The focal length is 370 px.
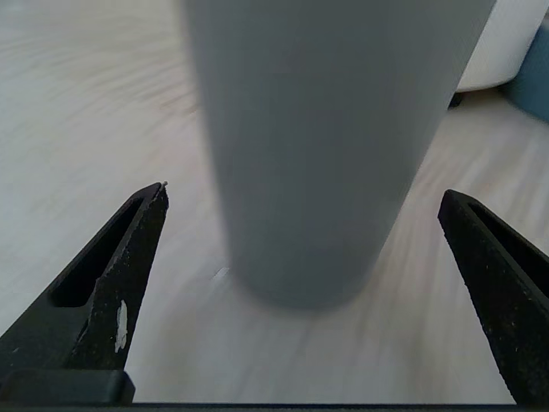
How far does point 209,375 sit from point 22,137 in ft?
0.77

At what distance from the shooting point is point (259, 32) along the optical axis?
0.08 m

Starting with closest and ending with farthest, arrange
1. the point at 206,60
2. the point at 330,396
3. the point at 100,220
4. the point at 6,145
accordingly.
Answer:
1. the point at 206,60
2. the point at 330,396
3. the point at 100,220
4. the point at 6,145

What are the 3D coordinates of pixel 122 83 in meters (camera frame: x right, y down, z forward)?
(-0.134, -0.107, 0.328)

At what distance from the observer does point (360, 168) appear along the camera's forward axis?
104 mm

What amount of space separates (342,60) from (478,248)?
0.222ft

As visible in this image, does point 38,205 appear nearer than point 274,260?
No

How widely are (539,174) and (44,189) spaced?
0.960 ft

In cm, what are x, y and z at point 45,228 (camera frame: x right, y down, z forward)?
(-12.0, 1.2, 19.5)

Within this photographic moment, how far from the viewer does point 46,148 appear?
254 mm

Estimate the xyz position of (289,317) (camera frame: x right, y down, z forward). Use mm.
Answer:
(6, 46, 154)

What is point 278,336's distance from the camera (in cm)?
14.8

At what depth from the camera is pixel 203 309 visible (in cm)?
15.7

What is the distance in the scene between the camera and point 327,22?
7.4 cm

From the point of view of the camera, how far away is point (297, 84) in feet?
0.28

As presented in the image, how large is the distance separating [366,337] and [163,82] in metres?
0.28

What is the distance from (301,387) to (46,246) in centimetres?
14.2

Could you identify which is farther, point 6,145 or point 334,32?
point 6,145

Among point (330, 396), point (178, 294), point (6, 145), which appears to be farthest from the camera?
point (6, 145)

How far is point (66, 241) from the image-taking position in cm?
18.8

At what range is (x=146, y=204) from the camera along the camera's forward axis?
11.9 cm

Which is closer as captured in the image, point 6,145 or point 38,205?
point 38,205

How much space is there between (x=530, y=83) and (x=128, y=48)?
1.185 ft
